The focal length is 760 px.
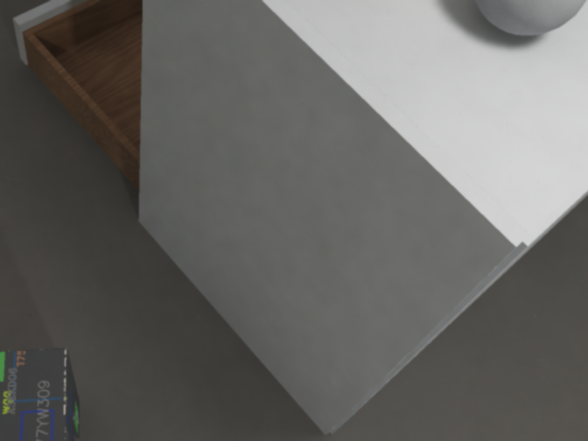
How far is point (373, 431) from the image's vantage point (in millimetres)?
764

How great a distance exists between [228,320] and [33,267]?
0.683ft

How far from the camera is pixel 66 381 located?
57.2 cm

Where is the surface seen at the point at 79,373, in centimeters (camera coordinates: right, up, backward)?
(-20.9, -14.9, -73.7)

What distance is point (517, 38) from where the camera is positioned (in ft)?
1.480

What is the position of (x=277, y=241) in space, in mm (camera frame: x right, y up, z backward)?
(-13, -17, -587)

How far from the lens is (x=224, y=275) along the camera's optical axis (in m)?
0.717

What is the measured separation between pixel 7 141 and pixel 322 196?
48.6 centimetres

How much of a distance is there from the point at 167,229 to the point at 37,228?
0.146 meters

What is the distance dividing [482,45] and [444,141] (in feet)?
0.254

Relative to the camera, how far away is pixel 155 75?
587 mm

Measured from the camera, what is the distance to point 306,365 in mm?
686

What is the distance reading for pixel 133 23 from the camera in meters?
0.933

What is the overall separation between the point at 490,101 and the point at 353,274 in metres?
0.159

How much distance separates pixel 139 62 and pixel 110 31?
0.058 metres

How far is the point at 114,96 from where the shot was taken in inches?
34.53

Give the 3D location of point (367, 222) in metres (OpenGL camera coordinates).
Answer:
(0.046, -0.001, -0.473)

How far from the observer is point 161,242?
807 mm
